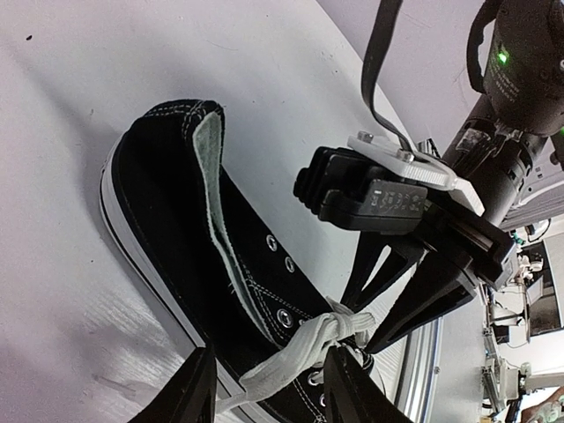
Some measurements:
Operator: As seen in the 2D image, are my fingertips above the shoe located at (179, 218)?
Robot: no
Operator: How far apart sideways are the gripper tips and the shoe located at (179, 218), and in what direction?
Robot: 4.0 centimetres to the left
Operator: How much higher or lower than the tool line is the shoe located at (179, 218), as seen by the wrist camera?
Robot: 3.0 centimetres up
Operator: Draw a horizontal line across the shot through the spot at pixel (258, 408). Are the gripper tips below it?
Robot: no
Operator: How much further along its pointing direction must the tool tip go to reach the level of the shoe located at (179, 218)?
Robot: ~4.5 centimetres
